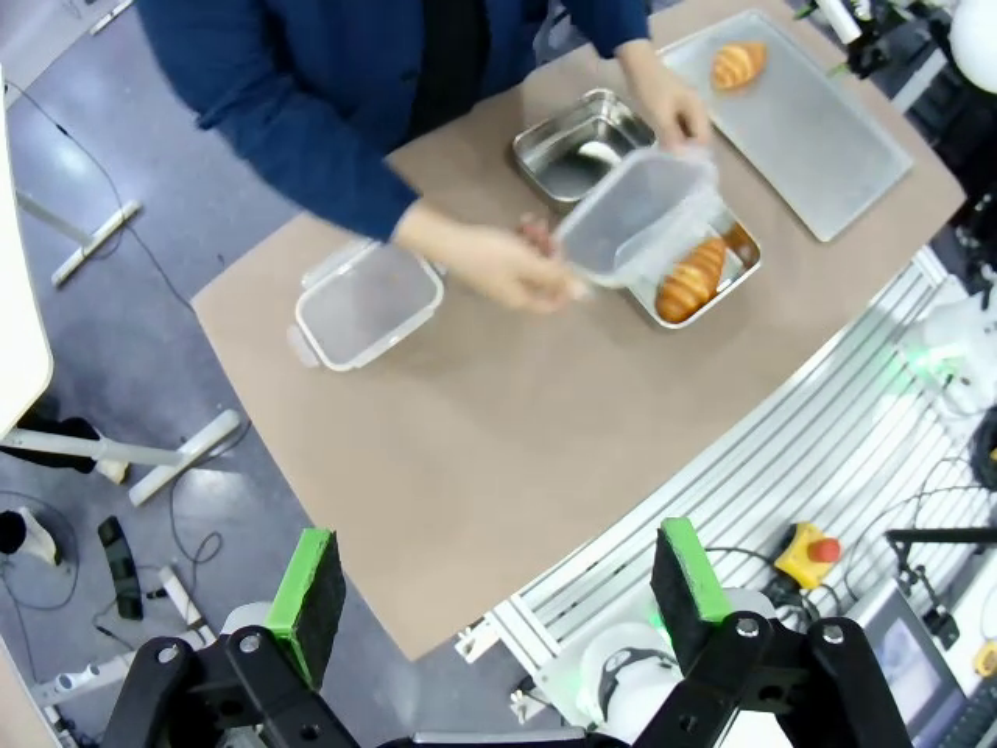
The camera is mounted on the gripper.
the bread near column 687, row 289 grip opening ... 6.2 centimeters
